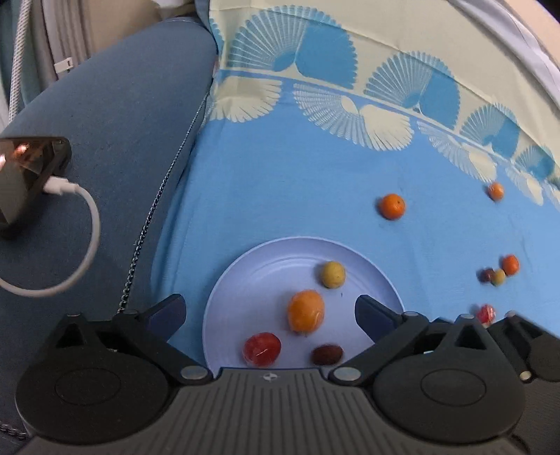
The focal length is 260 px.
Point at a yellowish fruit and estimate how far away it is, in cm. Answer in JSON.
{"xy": [333, 274], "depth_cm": 26.3}
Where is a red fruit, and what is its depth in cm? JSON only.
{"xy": [261, 349], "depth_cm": 20.6}
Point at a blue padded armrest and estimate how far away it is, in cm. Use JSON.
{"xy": [125, 109], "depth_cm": 20.2}
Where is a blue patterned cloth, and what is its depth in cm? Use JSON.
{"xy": [298, 151], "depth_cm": 40.9}
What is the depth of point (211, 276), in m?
0.26
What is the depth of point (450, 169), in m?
0.45
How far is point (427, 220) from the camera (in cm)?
36.2
